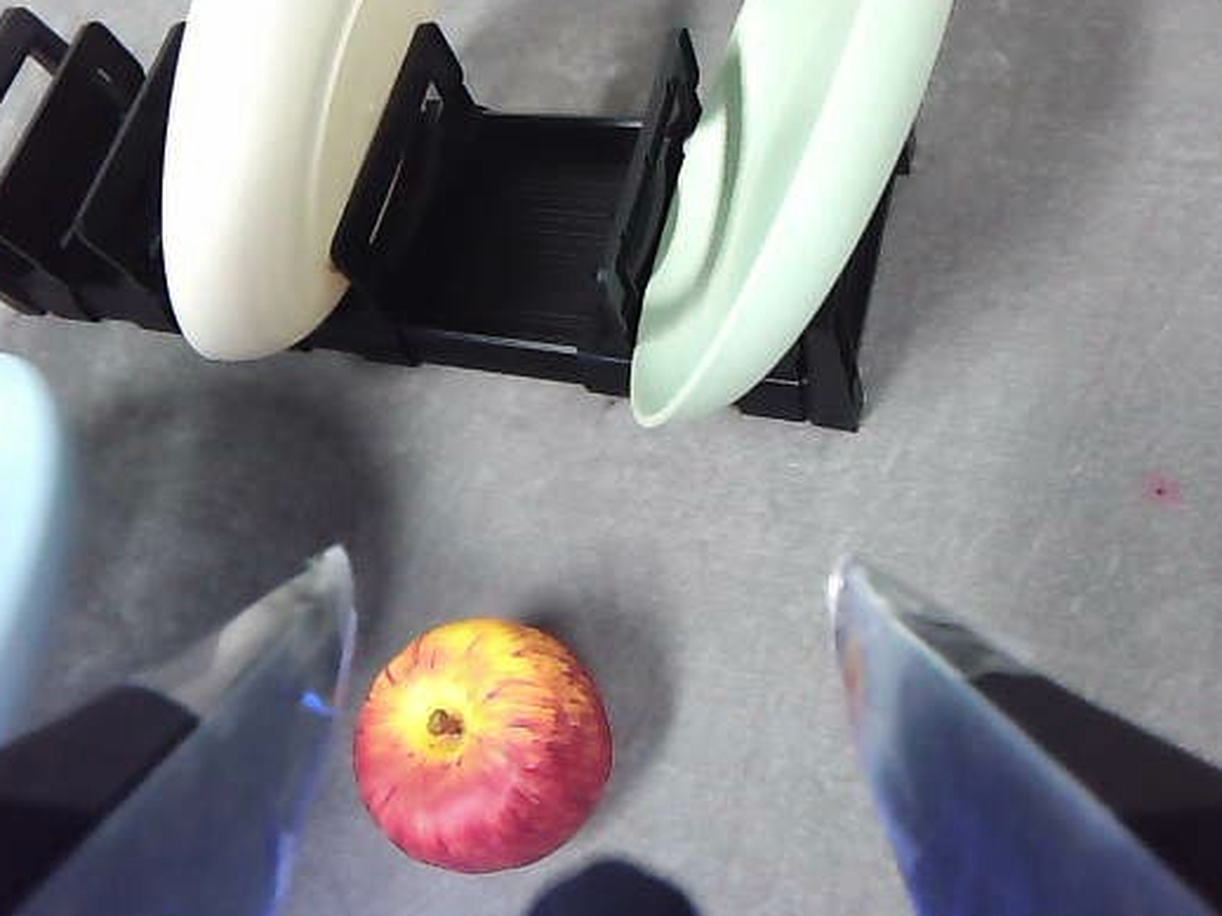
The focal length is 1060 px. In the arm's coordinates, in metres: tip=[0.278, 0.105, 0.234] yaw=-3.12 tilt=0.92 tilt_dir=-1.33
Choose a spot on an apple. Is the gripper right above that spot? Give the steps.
Apple: at (481, 742)
Spot straight below the gripper: (786, 824)
Gap right in the image ≈ -0.077 m
Gap up in the image ≈ 0.016 m
Image right, in the arm's axes = (cos(yaw), sin(yaw)) = (cos(-3.12), sin(-3.12)) = (-1.000, -0.022)
Image up, in the arm's axes = (-sin(yaw), cos(yaw)) = (0.022, -1.000)
Move = gap right * image right + gap up * image up = -0.077 * (-1.000, -0.022) + 0.016 * (0.022, -1.000) = (0.077, -0.014) m
New position = tip + move = (0.278, 0.105) + (0.077, -0.014) = (0.355, 0.091) m
Length of the move = sqrt(0.077^2 + (-0.014)^2) = 0.078 m
Lined up (within 0.02 m)? 0.078 >= 0.02, so no
